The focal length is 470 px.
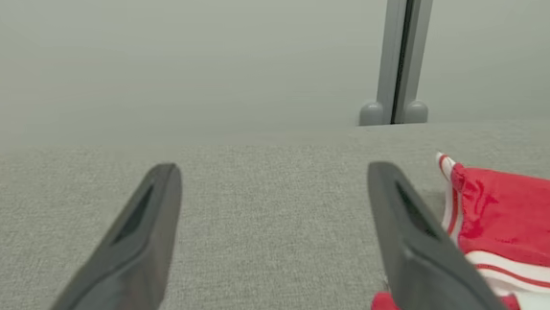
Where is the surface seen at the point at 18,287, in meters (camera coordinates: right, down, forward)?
(-0.146, 0.075, 0.269)

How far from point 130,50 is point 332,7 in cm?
30.9

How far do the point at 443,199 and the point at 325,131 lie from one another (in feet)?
0.451

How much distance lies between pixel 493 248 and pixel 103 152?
1.041 feet

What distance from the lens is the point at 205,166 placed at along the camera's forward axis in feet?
1.246

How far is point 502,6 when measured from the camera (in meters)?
0.702

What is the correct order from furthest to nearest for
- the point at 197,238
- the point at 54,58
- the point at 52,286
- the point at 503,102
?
1. the point at 503,102
2. the point at 54,58
3. the point at 197,238
4. the point at 52,286

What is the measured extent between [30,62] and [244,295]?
0.604 m

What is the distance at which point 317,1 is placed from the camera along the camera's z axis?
68.5 centimetres

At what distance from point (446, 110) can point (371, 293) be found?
608mm

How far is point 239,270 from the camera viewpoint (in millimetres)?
272

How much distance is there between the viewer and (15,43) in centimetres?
68.5

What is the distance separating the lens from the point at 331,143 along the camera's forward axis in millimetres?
412

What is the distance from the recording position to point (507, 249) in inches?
9.81

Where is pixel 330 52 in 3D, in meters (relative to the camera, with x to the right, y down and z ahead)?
(0.087, -0.160, 0.728)

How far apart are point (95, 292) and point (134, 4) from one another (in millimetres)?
665

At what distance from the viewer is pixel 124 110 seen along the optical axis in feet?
2.470

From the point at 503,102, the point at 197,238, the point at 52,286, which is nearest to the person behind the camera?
the point at 52,286

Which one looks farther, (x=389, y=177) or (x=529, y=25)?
(x=529, y=25)

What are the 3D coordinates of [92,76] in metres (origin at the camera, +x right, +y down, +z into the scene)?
(-0.278, -0.120, 0.719)

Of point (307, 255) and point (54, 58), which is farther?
point (54, 58)

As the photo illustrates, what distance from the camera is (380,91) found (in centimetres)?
77.0

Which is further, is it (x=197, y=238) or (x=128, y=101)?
(x=128, y=101)
